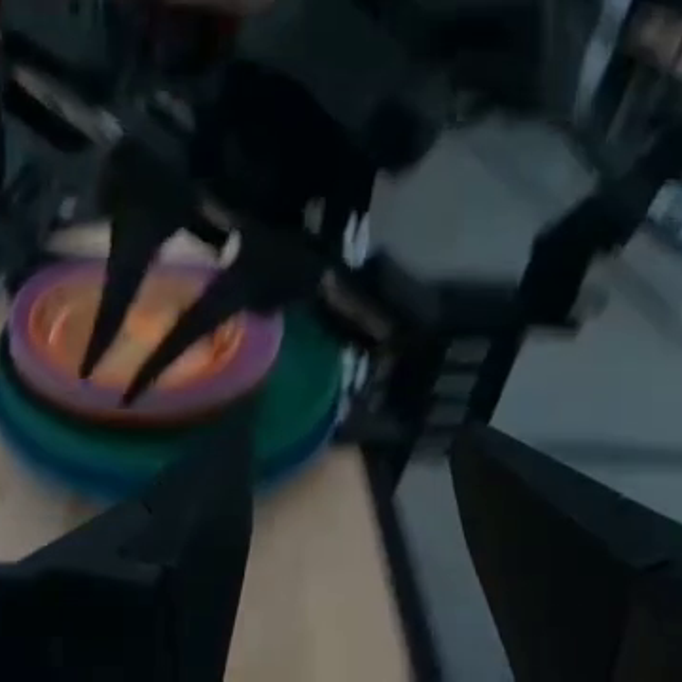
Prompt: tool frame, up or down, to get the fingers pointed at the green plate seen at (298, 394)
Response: down

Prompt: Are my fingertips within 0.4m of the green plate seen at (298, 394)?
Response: yes

